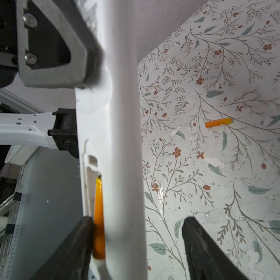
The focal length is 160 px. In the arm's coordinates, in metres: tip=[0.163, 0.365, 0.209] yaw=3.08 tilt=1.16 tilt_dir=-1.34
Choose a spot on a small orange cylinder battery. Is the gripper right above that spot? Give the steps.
Small orange cylinder battery: at (98, 206)
Going straight down, the gripper lands at: (137, 225)
Gap right in the image ≈ -0.010 m
Gap up in the image ≈ 0.007 m
Image right, in the arm's axes = (cos(yaw), sin(yaw)) = (cos(3.08), sin(3.08)) = (-0.998, 0.062)
Image up, in the arm's axes = (-sin(yaw), cos(yaw)) = (-0.062, -0.998)
Move = gap right * image right + gap up * image up = -0.010 * (-0.998, 0.062) + 0.007 * (-0.062, -0.998) = (0.010, -0.008) m
Target = tip + move = (0.163, 0.365) + (0.010, -0.008) = (0.173, 0.357) m
Length of the move = sqrt(0.010^2 + (-0.008)^2) = 0.013 m
Lined up (within 0.02 m)? 0.013 < 0.02, so yes
